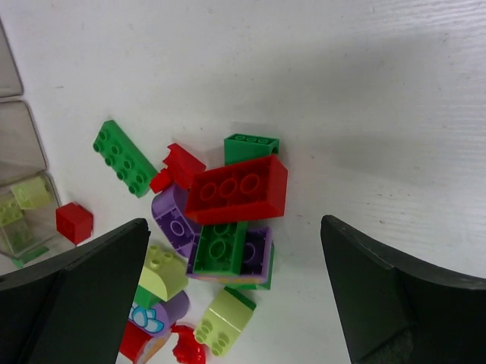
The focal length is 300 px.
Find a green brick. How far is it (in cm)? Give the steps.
Position in the image: (120, 153)
Edges: (100, 130), (148, 187)
Apparent span = sqrt((148 - 100)^2 + (187 - 130)^2) = 75 px
Actual span ≈ 6.2 cm
Depth = focal length * actual span / apparent span = 300 * 6.2 / 75 = 24.8 cm
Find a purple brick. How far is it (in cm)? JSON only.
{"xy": [181, 230], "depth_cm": 23.6}
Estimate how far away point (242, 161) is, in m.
0.190
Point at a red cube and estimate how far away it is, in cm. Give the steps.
Position in the image: (73, 218)
Edges: (57, 208), (90, 234)
Apparent span = sqrt((90 - 57)^2 + (234 - 208)^2) = 42 px
Actual span ≈ 4.3 cm
Depth = focal length * actual span / apparent span = 300 * 4.3 / 42 = 30.7 cm
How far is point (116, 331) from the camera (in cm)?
11.2
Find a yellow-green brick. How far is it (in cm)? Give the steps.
Position in the image: (228, 314)
Edges: (207, 345), (241, 295)
Apparent span = sqrt((241 - 207)^2 + (345 - 295)^2) = 60 px
Actual span ≈ 4.9 cm
Depth = focal length * actual span / apparent span = 300 * 4.9 / 60 = 24.5 cm
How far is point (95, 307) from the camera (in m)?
0.097
